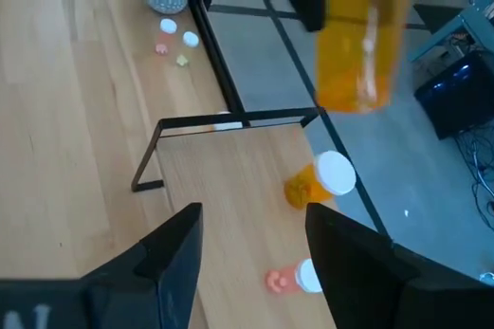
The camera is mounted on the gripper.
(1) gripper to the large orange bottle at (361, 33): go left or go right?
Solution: Pretty sure it's right.
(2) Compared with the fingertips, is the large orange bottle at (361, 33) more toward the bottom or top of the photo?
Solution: The large orange bottle at (361, 33) is nearer the top of the photo than the fingertips.
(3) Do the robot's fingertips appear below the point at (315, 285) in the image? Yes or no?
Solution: No.
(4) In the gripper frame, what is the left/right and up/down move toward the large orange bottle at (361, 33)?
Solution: Move 5.4 centimetres right and 6.5 centimetres up.
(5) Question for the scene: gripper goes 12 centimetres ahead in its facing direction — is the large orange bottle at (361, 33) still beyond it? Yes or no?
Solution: No.
